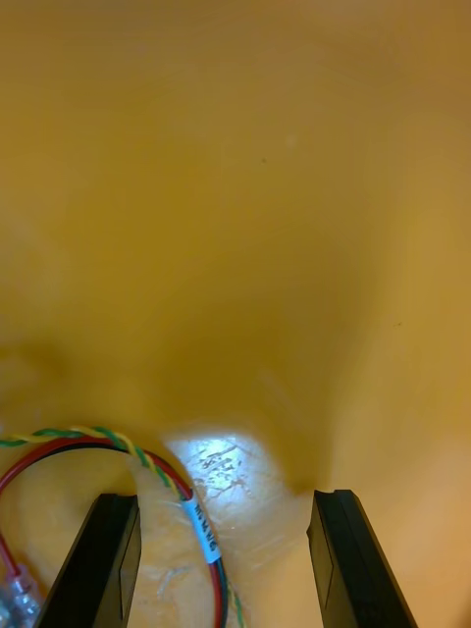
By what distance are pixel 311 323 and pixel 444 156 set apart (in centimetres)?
5.2

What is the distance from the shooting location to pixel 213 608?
117 millimetres

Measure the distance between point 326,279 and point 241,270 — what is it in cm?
2.1

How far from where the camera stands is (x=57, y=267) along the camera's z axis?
3.43 inches

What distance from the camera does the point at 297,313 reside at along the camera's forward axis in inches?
3.81

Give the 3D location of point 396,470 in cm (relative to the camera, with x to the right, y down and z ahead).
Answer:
(5.1, 4.7, 11.5)

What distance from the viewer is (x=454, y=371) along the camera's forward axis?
10.8cm

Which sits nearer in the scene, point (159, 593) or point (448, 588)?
point (159, 593)

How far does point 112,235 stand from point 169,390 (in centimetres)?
4.0

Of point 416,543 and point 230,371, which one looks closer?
point 230,371

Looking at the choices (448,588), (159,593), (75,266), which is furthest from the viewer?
(448,588)

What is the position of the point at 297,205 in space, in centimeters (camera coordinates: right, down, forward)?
(1.7, -2.5, 9.1)

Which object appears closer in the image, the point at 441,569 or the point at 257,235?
the point at 257,235

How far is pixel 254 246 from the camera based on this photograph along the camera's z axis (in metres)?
0.092

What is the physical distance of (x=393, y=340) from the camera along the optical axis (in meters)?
0.103

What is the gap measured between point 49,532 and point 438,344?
11.5cm

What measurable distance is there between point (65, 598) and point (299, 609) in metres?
0.086

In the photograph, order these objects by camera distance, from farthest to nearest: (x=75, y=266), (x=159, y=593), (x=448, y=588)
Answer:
1. (x=448, y=588)
2. (x=159, y=593)
3. (x=75, y=266)

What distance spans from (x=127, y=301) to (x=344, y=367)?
58mm

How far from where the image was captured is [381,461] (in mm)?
113

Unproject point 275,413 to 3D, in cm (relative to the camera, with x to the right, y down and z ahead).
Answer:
(1.3, 2.6, 10.2)

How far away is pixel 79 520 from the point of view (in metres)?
0.101

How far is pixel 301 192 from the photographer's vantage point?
0.298ft
